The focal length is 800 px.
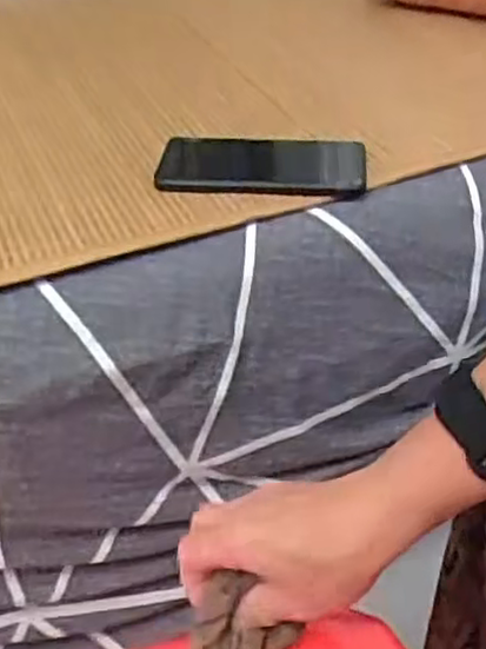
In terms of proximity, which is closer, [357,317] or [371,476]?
[371,476]

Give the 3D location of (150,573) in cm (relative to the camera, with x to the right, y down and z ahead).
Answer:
(-7.2, 19.8, 67.7)

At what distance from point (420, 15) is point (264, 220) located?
1.447 ft

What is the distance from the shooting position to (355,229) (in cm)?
59.9

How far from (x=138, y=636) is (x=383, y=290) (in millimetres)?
363

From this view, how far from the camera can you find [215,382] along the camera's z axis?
1.948 ft

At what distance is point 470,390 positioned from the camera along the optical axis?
0.379 m

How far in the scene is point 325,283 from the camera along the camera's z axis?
1.965 feet

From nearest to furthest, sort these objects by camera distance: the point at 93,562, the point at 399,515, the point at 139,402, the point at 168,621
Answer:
the point at 399,515 < the point at 139,402 < the point at 93,562 < the point at 168,621

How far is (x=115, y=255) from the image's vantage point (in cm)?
56.5

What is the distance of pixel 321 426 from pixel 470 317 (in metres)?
0.149

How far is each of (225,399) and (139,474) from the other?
0.270 ft

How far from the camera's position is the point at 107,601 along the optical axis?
0.679 meters

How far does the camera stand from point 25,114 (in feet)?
2.347

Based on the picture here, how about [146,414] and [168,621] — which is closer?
[146,414]

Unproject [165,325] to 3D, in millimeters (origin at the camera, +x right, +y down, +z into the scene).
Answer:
(-53, 0, 572)

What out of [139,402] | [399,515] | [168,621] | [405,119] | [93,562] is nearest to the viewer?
[399,515]

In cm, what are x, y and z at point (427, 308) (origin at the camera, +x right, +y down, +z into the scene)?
(14.6, -1.3, 62.5)

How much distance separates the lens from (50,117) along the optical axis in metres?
0.718

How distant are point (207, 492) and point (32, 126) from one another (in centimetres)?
34.1

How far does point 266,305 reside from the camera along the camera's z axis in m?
0.592

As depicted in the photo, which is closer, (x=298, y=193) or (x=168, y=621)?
(x=298, y=193)

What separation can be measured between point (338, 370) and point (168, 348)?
0.135 meters
